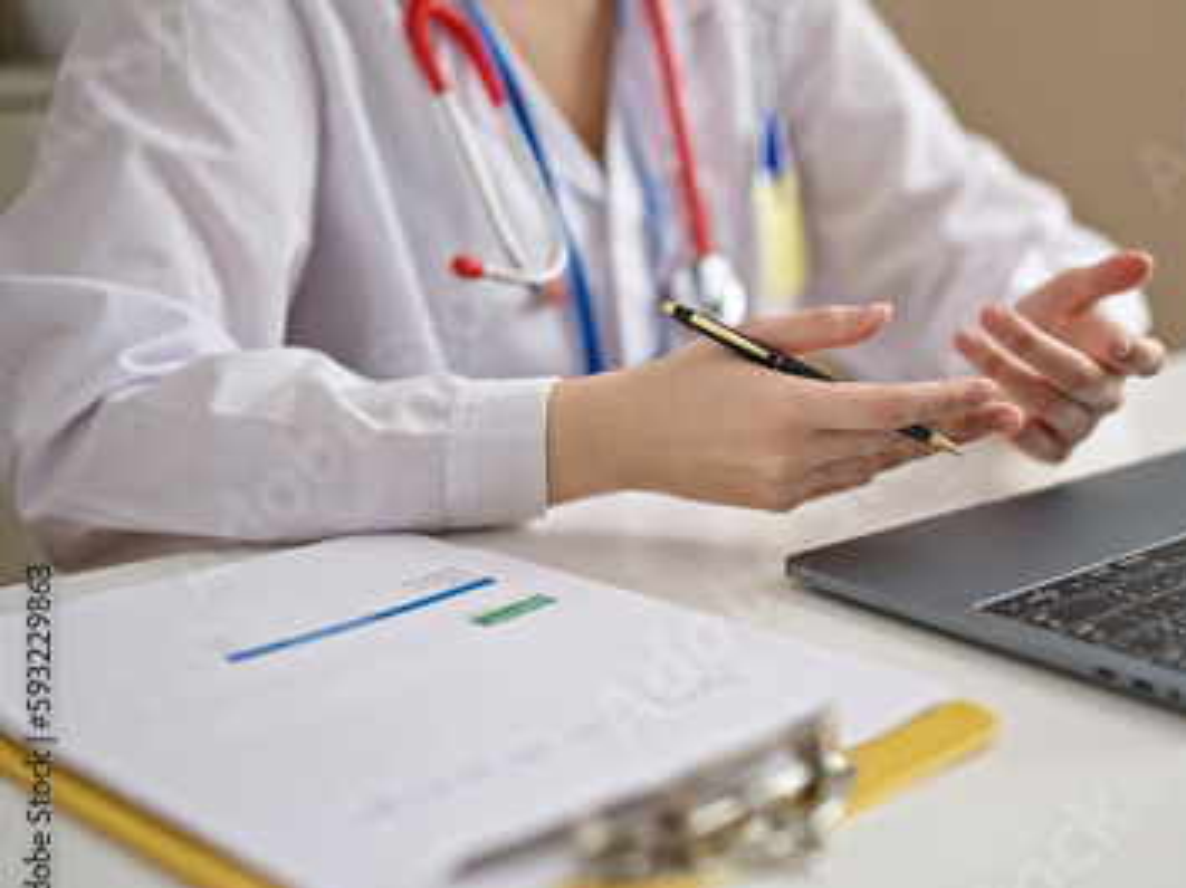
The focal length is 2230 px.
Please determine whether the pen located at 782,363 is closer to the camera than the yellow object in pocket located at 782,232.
yes
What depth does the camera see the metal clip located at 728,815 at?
59.3 centimetres
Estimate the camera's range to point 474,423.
87.2 centimetres
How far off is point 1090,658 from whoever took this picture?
71.9 centimetres
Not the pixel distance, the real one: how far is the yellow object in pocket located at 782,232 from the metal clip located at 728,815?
69.9 centimetres
